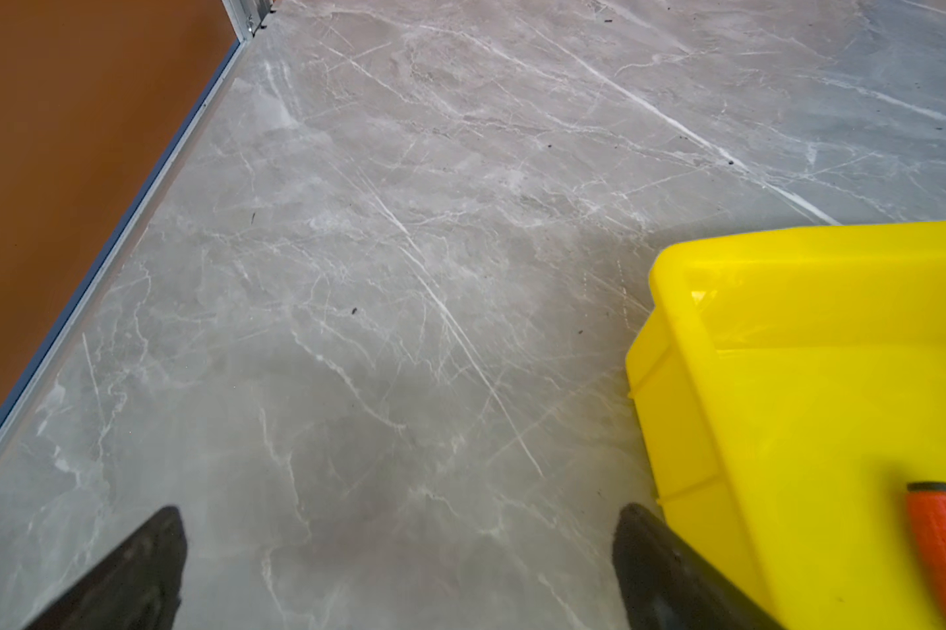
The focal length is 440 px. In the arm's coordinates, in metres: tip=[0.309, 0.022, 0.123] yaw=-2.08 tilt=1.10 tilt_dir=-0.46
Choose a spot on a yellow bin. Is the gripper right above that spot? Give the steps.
Yellow bin: pixel (837, 360)
Where the gripper would land: (434, 579)
Gap right in the picture ≈ 0.196 m
Gap up in the picture ≈ 0.078 m
Picture right, in the arm's axes = (cos(yaw), sin(yaw)) = (cos(-2.08), sin(-2.08)) = (-0.487, -0.873)
Picture up, in the arm's axes = (-sin(yaw), cos(yaw)) = (0.873, -0.487)
Move = gap right · picture right + gap up · picture up = 0.196 · (-0.487, -0.873) + 0.078 · (0.873, -0.487) = (-0.027, -0.209) m
Goal = tip + move = (0.309, 0.022) + (-0.027, -0.209) = (0.282, -0.187) m
Distance to move = √((-0.027)² + (-0.209)²) = 0.211 m
Lined up (within 0.02 m)? 0.211 ≥ 0.02, so no
